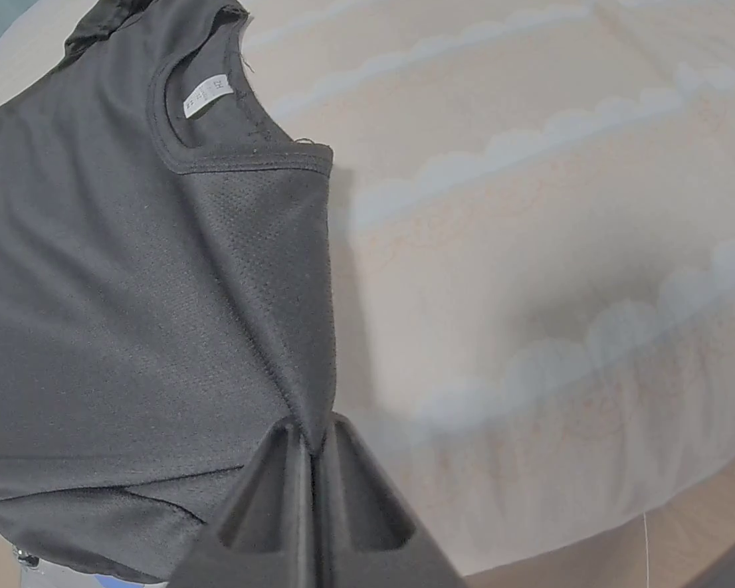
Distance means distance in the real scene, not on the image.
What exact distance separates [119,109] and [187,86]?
0.056 metres

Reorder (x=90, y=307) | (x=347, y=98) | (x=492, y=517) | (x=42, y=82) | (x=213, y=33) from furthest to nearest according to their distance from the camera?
(x=42, y=82)
(x=213, y=33)
(x=347, y=98)
(x=90, y=307)
(x=492, y=517)

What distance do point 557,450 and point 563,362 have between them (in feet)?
0.085

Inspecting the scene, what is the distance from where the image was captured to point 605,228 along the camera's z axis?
109mm

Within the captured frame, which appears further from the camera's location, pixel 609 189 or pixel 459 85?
pixel 459 85

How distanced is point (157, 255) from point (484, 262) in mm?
125

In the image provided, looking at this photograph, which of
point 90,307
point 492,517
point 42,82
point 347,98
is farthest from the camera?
point 42,82

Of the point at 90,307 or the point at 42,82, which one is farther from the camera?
the point at 42,82

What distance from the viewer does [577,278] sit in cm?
10.6

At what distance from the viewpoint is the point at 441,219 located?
0.120m

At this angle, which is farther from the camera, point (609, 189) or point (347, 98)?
point (347, 98)

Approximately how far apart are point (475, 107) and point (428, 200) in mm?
52

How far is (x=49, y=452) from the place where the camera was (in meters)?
0.104

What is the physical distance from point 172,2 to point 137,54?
71mm

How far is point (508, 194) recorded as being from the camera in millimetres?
119

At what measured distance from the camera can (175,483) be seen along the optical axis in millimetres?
99

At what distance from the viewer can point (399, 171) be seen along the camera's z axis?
0.129 metres

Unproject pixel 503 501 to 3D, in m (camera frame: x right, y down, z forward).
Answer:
(0.042, 0.062, 0.096)

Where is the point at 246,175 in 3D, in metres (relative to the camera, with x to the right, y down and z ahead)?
(-0.040, -0.039, 0.106)

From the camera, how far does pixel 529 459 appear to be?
0.316 feet

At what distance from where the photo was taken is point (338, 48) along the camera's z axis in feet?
0.522

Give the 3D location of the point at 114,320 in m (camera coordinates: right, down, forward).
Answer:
(-0.102, 0.014, 0.118)
